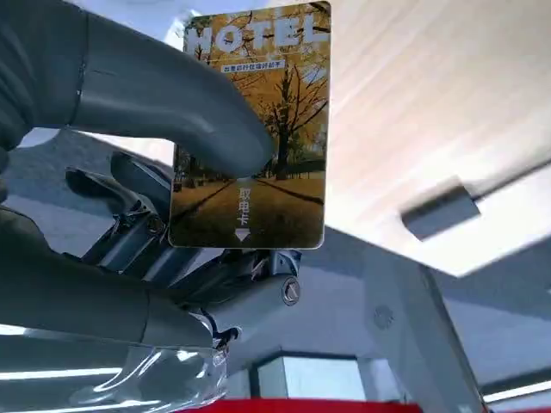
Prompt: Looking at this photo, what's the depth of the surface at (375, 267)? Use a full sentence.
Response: The surface at (375, 267) sits 59.7 in from the camera.

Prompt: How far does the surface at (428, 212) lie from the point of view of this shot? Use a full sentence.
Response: From the viewpoint of this photo, the surface at (428, 212) is 15.4 in away.

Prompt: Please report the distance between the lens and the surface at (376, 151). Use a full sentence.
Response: The camera sees the surface at (376, 151) at a depth of 12.7 in.

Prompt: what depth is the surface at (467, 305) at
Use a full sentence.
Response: By my estimate, the surface at (467, 305) is 114.0 in from the camera.

